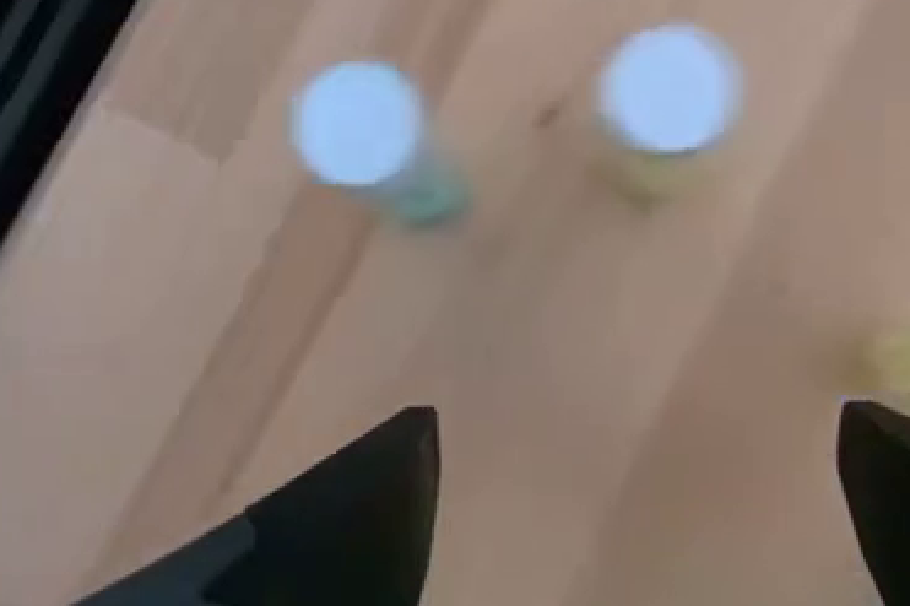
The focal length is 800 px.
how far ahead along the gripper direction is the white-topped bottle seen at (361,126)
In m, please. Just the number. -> 0.068
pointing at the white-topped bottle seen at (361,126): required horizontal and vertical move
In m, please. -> left 0.053, up 0.033
